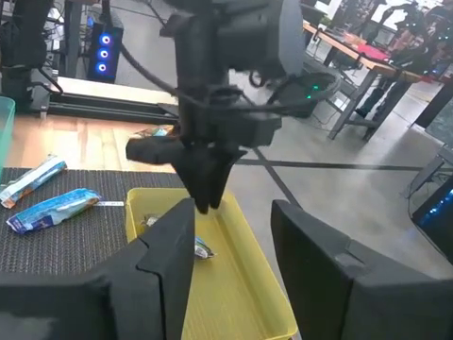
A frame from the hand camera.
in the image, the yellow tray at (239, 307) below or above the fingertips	below
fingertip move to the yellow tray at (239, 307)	0.040 m right; 0.290 m down; 0.247 m forward
